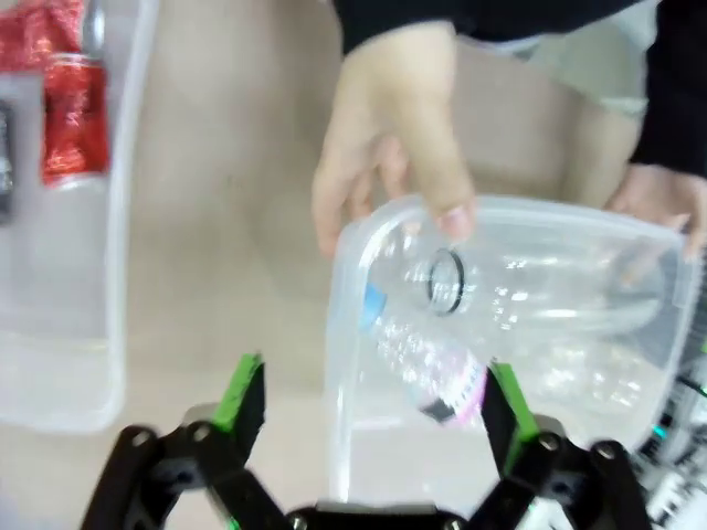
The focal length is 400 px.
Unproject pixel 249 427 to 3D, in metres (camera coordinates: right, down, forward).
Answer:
(-0.034, 0.051, 0.121)

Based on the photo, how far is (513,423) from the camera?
110 mm

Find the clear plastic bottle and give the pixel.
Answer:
(464, 389)

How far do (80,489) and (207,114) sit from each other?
43.3cm

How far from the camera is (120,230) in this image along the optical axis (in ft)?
0.987

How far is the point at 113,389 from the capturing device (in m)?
0.238

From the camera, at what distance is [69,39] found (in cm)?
23.1

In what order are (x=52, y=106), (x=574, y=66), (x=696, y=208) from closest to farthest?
(x=52, y=106) < (x=696, y=208) < (x=574, y=66)

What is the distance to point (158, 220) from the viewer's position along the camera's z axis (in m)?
0.310

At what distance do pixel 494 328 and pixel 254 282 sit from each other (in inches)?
10.12

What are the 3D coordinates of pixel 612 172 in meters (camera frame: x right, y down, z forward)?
(0.344, -0.130, 0.445)

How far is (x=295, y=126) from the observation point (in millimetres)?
324

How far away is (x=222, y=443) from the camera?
3.85 inches

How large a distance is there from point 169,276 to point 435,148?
0.256 meters

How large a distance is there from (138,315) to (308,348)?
163 millimetres

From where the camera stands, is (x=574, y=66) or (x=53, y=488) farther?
(x=574, y=66)

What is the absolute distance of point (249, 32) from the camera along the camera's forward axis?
11.37 inches

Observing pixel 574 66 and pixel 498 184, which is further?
pixel 574 66
